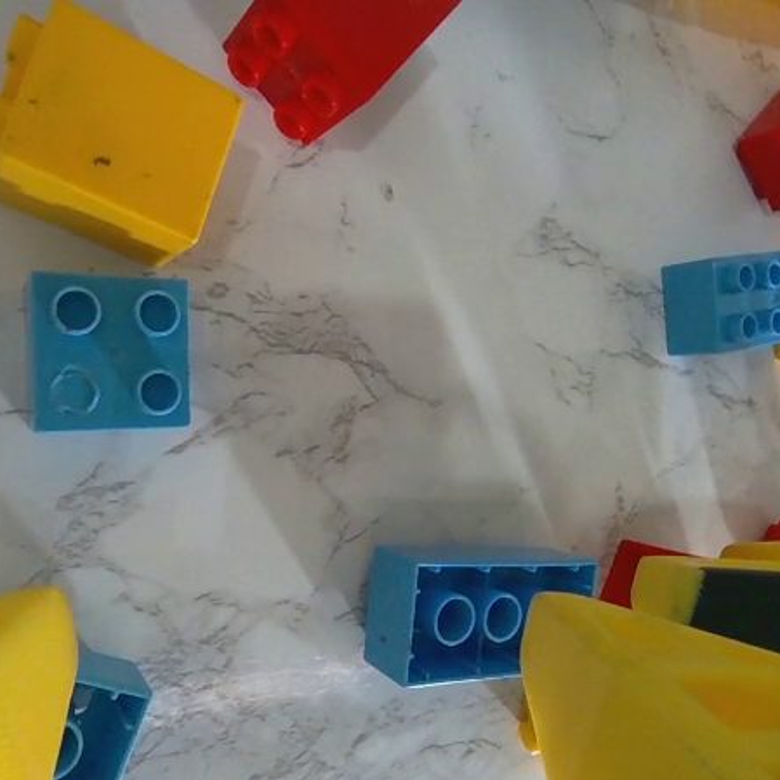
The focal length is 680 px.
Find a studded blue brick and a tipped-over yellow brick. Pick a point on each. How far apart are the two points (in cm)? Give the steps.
Studded blue brick: pixel (737, 303), depth ≈ 22.3 cm
Tipped-over yellow brick: pixel (105, 138), depth ≈ 12.4 cm
Offset across the image ≈ 18.2 cm
Depth offset = 22.3 − 12.4 = 9.9 cm
Total distance = √(offset across the image² + depth offset²) = √(18.2² + 9.9²) = 20.7 cm
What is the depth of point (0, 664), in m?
0.074
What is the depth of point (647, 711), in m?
0.063
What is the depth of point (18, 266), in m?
0.147
